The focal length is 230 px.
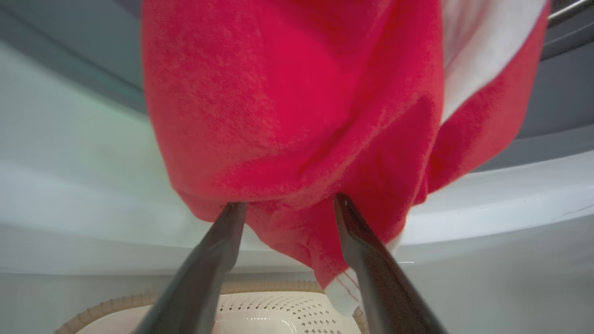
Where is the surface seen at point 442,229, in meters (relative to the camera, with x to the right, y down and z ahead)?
(0.108, 0.050, 0.162)

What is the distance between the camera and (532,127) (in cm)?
9.7

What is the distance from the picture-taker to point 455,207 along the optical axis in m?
0.15

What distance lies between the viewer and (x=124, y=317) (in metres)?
0.16

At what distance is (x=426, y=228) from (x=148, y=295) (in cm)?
21.9

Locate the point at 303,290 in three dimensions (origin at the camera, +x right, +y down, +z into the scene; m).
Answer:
(0.009, 0.125, 0.217)

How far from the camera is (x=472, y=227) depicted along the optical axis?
159mm

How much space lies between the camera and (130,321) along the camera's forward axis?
0.542 feet

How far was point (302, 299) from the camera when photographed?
0.747 ft

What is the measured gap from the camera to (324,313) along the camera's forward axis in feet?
0.75

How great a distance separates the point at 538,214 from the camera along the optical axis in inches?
5.75
